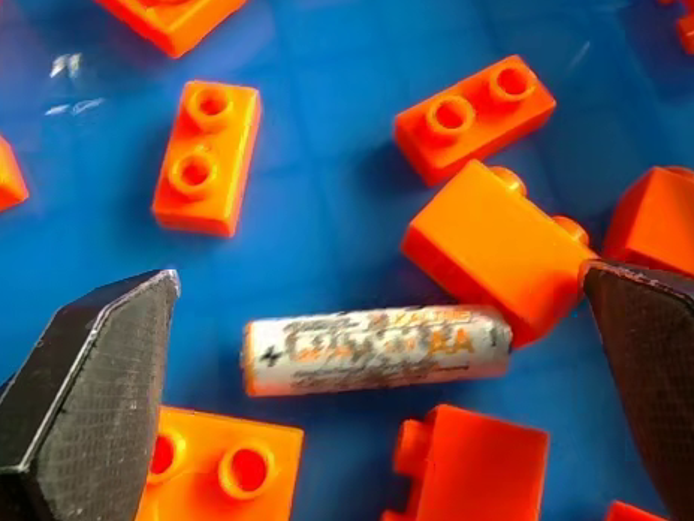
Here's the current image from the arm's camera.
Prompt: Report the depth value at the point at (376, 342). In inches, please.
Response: 3.9 in

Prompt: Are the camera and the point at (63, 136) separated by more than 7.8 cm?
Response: Yes

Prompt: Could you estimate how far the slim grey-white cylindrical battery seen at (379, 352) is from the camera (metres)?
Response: 0.100 m

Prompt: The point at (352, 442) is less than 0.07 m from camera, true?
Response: No

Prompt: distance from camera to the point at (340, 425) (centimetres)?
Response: 10.7 cm

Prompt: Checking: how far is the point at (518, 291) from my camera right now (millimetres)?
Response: 103 mm

